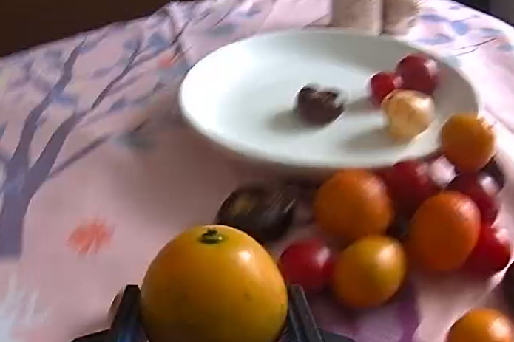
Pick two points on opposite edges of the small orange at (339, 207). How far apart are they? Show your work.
Real size ≈ 4.4 cm
Opposite edges: (313, 214), (388, 195)
Size in pixels = √((388 - 313)² + (214 - 195)²) = 77 px
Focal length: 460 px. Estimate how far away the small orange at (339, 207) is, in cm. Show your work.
Distance = focal length · real size / size in pixels = 460 · 4.4 / 77 = 26.3 cm
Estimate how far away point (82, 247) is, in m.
0.289
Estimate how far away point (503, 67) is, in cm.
41.9
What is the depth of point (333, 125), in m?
0.362
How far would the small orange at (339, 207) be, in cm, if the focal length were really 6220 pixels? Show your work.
Distance = focal length · real size / size in pixels = 6220 · 4.4 / 77 = 355.4 cm
